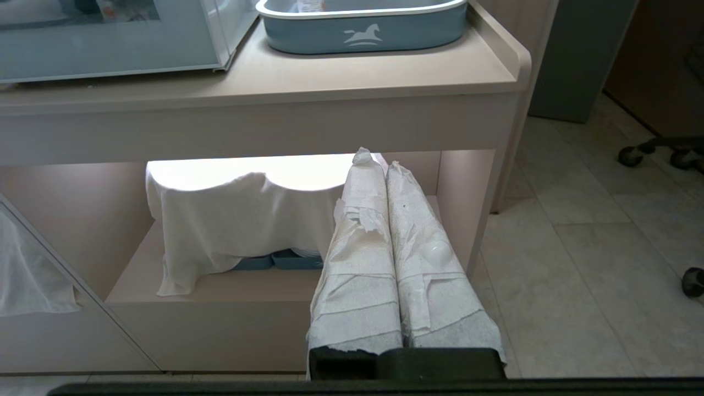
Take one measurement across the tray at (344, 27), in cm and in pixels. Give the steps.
Real span ≈ 31.4 cm
Edge pixels: (265, 27), (465, 27)
Span in the image = 465 - 265 = 200 px
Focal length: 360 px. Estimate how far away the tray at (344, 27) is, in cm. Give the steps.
Distance = focal length × real span / span in the image = 360 × 31.4 / 200 = 56.5 cm
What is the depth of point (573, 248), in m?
1.354
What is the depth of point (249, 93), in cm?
46.7
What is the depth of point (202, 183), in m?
0.744
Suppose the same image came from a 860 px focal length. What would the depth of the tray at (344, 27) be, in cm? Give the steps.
Distance = focal length × real span / span in the image = 860 × 31.4 / 200 = 135.0 cm
